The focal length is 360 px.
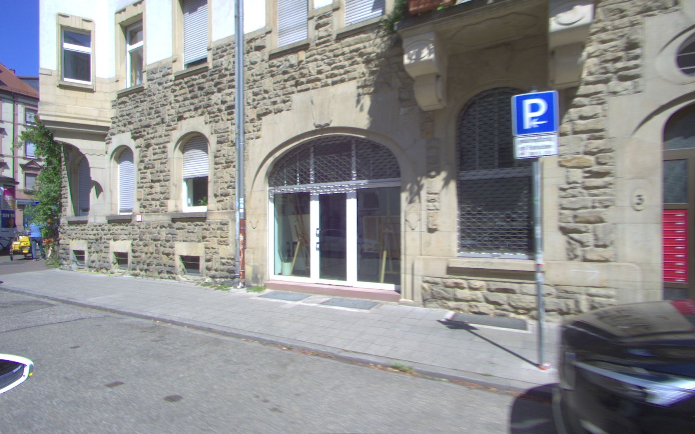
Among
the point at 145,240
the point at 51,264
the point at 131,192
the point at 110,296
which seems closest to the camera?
the point at 110,296

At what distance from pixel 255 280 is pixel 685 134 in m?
8.10

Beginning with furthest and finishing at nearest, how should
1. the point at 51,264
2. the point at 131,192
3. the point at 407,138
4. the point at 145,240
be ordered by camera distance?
1. the point at 51,264
2. the point at 131,192
3. the point at 145,240
4. the point at 407,138

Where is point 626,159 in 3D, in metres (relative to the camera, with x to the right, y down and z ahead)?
(3.96, -0.87, 5.05)

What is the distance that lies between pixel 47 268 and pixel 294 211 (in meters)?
9.63

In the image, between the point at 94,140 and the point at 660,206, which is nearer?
the point at 660,206

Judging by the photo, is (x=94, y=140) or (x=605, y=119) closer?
(x=605, y=119)

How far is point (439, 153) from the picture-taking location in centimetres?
630

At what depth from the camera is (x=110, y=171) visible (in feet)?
37.3

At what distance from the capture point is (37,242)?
50.9 feet

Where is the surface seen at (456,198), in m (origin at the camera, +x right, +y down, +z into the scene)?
(1.90, -0.43, 6.23)

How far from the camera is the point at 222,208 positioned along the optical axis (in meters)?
8.94

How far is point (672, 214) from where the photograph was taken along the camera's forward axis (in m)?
5.01

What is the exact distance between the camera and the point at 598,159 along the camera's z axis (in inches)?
205

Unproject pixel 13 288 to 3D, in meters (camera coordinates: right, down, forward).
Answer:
(-8.60, 1.62, 9.15)

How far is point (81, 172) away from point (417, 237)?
1245 cm

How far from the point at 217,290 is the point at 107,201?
6.10 m

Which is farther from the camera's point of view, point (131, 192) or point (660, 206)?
point (131, 192)

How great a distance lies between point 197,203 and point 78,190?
16.0 feet

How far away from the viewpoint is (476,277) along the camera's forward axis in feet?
19.5

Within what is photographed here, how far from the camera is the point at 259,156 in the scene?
832 centimetres

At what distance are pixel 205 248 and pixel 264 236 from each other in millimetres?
1875

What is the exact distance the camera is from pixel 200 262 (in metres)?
9.23
